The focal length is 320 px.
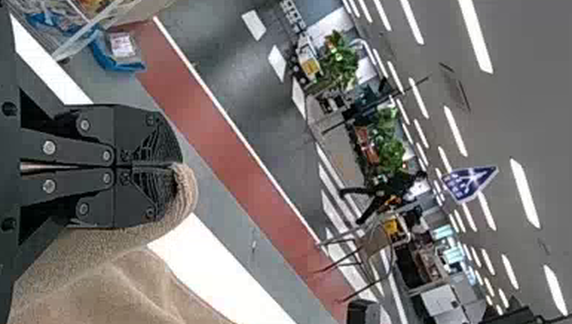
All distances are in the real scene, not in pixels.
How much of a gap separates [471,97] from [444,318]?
5624 mm

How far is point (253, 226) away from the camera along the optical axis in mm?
2543

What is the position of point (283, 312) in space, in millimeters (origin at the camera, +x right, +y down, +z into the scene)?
(-6, 325, 686)

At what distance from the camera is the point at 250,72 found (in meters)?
4.83

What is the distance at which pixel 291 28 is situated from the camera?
873.4 cm

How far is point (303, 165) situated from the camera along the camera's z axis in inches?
194.89

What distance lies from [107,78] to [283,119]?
11.384 ft

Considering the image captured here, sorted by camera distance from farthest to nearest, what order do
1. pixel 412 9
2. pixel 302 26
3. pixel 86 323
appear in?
pixel 302 26 > pixel 412 9 > pixel 86 323

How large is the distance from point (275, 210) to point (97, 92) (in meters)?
1.87

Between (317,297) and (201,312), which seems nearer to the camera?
(201,312)

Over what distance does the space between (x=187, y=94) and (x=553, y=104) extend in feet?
11.05

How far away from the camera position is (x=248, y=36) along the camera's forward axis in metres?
5.94

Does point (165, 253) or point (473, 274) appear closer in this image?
point (165, 253)

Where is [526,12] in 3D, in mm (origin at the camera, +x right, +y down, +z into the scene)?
(2071, -1286, 2734)

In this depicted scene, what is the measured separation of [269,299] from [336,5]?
9093 millimetres

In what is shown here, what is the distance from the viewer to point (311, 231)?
3.76m

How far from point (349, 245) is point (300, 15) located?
6559mm

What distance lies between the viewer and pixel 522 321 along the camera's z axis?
161.18 inches

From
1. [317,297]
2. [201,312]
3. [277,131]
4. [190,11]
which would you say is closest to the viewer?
[201,312]

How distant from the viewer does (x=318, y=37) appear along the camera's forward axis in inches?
335.75

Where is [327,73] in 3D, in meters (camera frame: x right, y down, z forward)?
(1.089, -2.313, 8.447)

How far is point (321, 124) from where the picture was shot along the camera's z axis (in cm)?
776.7

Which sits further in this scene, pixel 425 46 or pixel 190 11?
pixel 425 46
